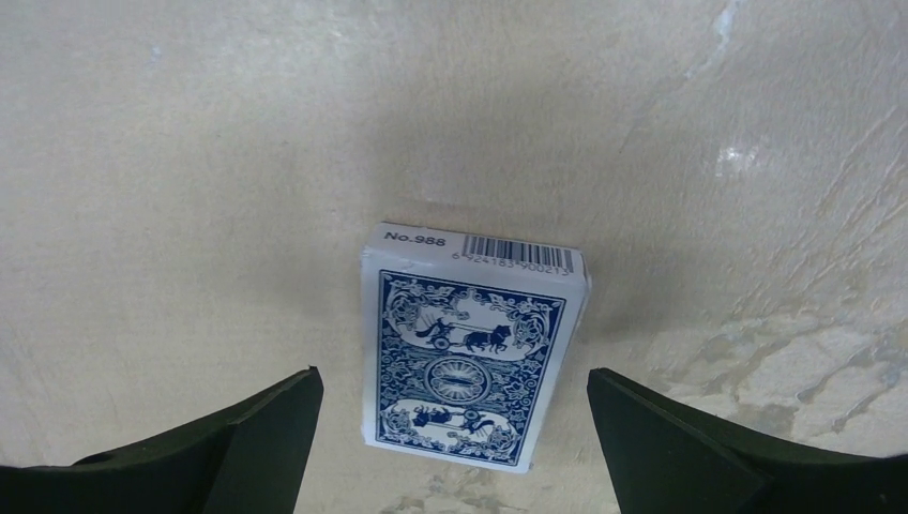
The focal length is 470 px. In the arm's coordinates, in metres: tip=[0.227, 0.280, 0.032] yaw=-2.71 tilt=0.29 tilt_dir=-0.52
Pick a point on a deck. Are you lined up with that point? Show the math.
Deck: at (468, 349)
Where the gripper would land: (458, 364)
Gap right in the picture ≈ 0.003 m
Gap up in the picture ≈ 0.006 m
Picture right, in the arm's axes = (cos(yaw), sin(yaw)) = (cos(-2.71), sin(-2.71)) = (-0.908, -0.418)
Picture up, in the arm's axes = (-sin(yaw), cos(yaw)) = (0.418, -0.908)
Move = gap right · picture right + gap up · picture up = 0.003 · (-0.908, -0.418) + 0.006 · (0.418, -0.908) = (0.000, -0.007) m
Target = tip + move = (0.227, 0.280) + (0.000, -0.007) = (0.227, 0.273) m
Distance to move = √(0.000² + (-0.007)²) = 0.007 m
Lined up (within 0.02 m)? 0.007 < 0.02, so yes
